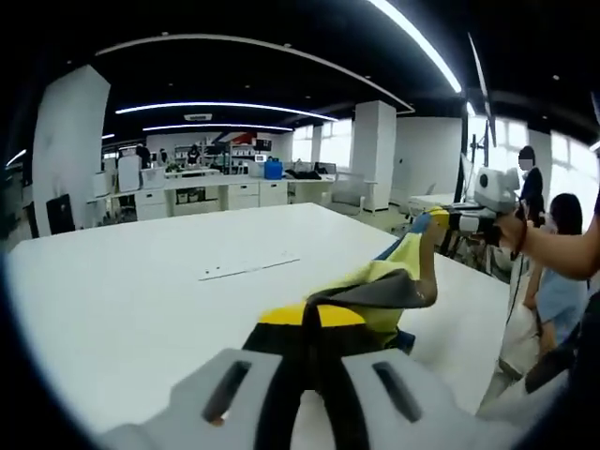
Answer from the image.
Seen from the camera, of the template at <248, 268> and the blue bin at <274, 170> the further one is the blue bin.
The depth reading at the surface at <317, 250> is 63 cm.
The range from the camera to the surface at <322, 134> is 572 cm.
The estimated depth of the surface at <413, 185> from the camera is 436 cm.
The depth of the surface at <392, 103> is 381 cm.
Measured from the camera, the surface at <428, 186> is 404 cm away.
